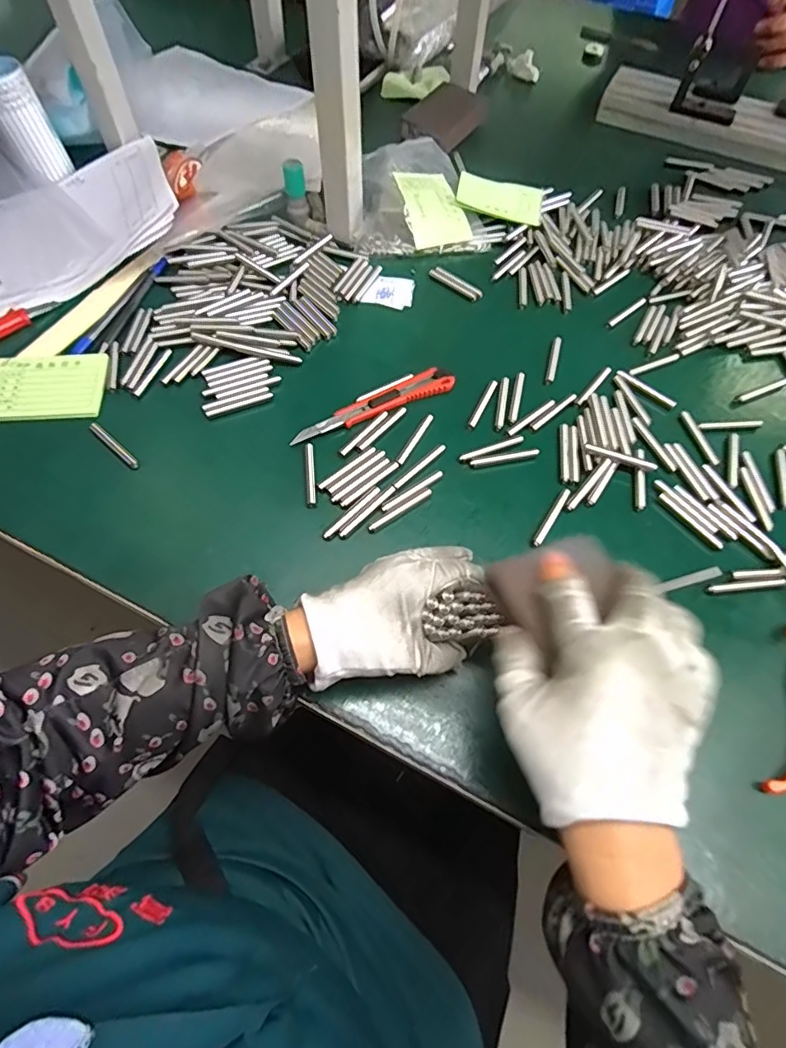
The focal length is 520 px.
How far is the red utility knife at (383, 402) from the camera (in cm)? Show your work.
Edges: (292, 439), (455, 379)
True size parallel to the image plane ≈ 15.0 cm
Size in the image = √((455 − 292)² + (439 − 379)²) = 174 px
Distance = focal length × true size ÷ size in the image = 520 × 15.0 ÷ 174 = 44.8 cm
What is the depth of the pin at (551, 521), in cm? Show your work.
Edges: (568, 488), (533, 547)
True size parallel to the image plane ≈ 5.3 cm
Size in the image = √((568 − 533)² + (547 − 488)²) = 69 px
Distance = focal length × true size ÷ size in the image = 520 × 5.3 ÷ 69 = 39.9 cm
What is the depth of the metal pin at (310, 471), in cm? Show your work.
Edges: (309, 442), (311, 508)
True size parallel to the image plane ≈ 5.2 cm
Size in the image = √((311 − 309)² + (508 − 442)²) = 66 px
Distance = focal length × true size ÷ size in the image = 520 × 5.2 ÷ 66 = 41.0 cm
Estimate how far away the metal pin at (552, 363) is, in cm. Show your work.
Edges: (557, 336), (548, 385)
True size parallel to the image plane ≈ 4.6 cm
Size in the image = √((557 − 548)² + (385 − 336)²) = 50 px
Distance = focal length × true size ÷ size in the image = 520 × 4.6 ÷ 50 = 47.8 cm
